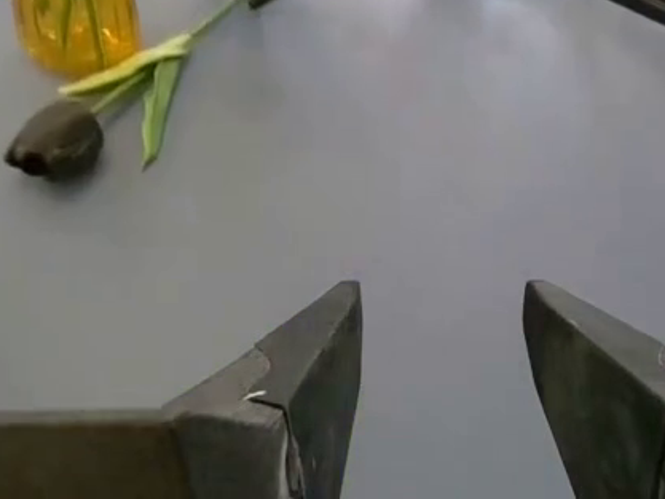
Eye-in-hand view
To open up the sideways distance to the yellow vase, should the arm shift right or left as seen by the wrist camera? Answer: right
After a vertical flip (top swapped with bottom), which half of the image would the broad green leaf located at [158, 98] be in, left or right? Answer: left
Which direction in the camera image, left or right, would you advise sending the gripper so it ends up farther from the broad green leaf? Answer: right
